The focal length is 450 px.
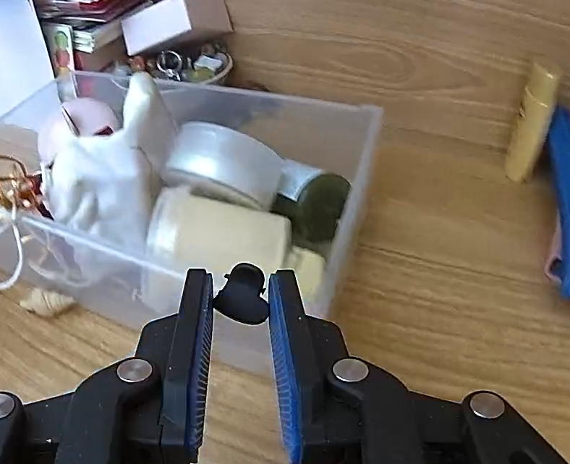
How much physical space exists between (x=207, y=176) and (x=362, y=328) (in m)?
0.12

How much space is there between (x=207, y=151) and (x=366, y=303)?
128mm

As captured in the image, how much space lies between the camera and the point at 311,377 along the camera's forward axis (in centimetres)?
7.9

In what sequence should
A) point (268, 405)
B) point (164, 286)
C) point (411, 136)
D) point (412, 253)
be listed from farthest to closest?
point (411, 136) → point (412, 253) → point (268, 405) → point (164, 286)

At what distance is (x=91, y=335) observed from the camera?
23.6cm

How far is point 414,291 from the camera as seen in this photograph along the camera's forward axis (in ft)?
0.88

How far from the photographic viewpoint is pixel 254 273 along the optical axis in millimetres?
125

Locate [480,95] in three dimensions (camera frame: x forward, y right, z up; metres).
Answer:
(0.357, 0.176, 0.114)

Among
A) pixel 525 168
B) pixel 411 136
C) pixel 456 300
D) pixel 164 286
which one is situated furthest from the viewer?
pixel 411 136

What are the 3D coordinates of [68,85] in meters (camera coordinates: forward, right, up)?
(0.326, -0.180, 0.119)

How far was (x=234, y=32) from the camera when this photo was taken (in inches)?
15.48

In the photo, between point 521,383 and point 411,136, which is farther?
point 411,136

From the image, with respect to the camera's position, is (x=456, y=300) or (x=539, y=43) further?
(x=539, y=43)

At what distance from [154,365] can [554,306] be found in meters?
0.27

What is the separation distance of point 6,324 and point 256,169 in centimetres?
18.0

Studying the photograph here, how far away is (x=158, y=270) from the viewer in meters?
0.18

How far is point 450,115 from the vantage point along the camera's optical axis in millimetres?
379

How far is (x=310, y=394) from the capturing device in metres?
0.07

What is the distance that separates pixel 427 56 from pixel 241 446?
0.33m

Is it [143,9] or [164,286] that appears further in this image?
[143,9]

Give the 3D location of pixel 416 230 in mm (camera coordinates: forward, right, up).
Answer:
(306, 92, -1)

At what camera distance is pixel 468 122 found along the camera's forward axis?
1.237 feet

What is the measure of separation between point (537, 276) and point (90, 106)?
32.4 centimetres
